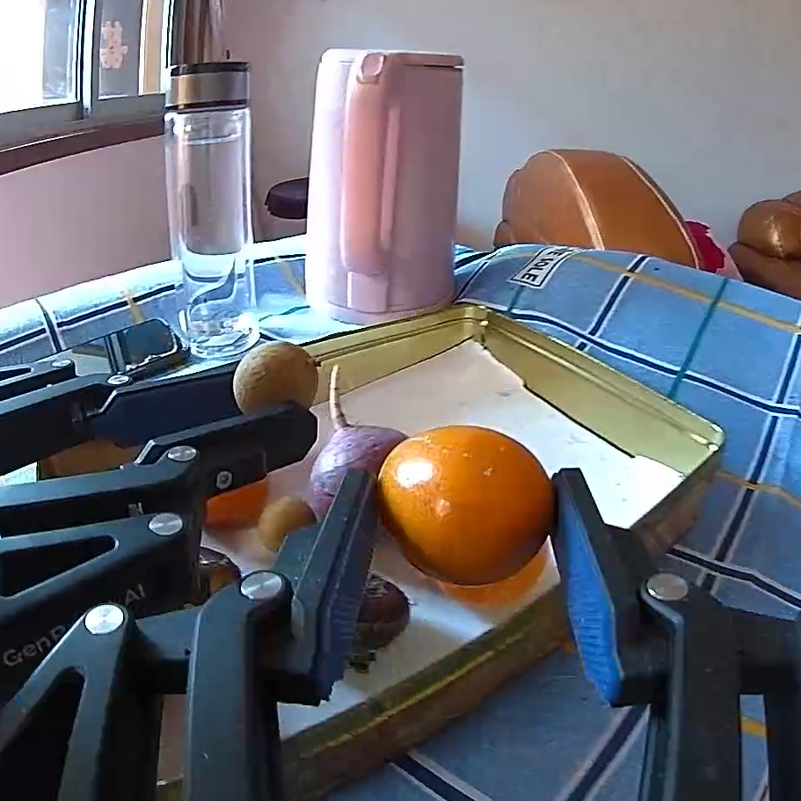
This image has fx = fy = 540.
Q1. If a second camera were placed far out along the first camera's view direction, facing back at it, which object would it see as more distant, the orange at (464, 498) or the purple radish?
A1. the orange

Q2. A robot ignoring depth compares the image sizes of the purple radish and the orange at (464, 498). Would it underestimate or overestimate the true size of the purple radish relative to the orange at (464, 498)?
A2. underestimate

